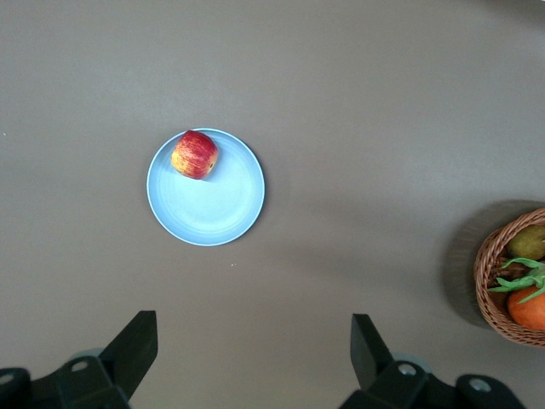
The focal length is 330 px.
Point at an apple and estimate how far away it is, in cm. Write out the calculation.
Location: (193, 158)
Edges: (183, 175), (206, 135)
Apparent span = √((206 - 183)² + (175 - 135)²) = 46 px
Real span ≈ 7.2 cm
Depth = focal length × real span / apparent span = 330 × 7.2 / 46 = 51.7 cm
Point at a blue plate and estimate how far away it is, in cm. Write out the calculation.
Location: (210, 210)
Edges: (147, 187), (264, 187)
Apparent span = 264 - 147 = 117 px
Real span ≈ 20.0 cm
Depth = focal length × real span / apparent span = 330 × 20.0 / 117 = 56.4 cm
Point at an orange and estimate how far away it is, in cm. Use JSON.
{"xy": [529, 314], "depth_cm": 54.1}
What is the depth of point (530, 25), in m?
0.541
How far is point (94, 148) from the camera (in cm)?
57.4
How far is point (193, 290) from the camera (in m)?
0.615
